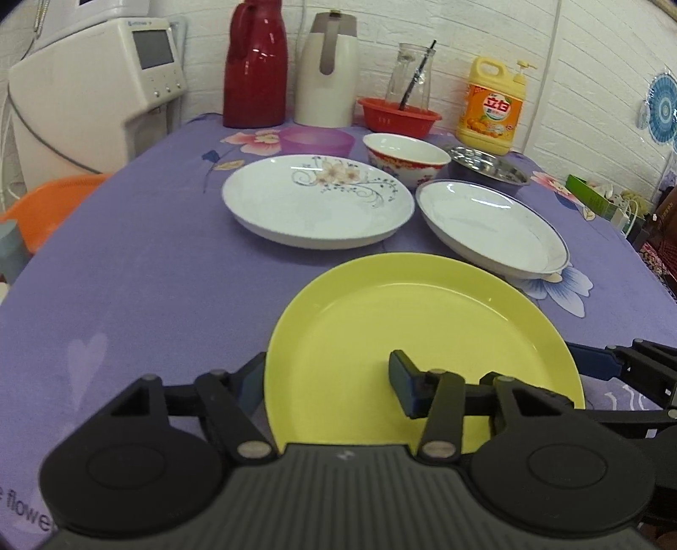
Which is farther out, the point at (213, 97) or the point at (541, 350)? Answer: point at (213, 97)
Okay, the point at (448, 427) versus the point at (380, 372): which one's closer to the camera? Answer: point at (448, 427)
i need the depth for the round yellow plastic plate at (423, 339)
Answer in centimeters. Answer: 18.5
Please report how much more distance separates the camera from the point at (246, 122) than from the point at (441, 191). Answer in centimeters. Answer: 20.9
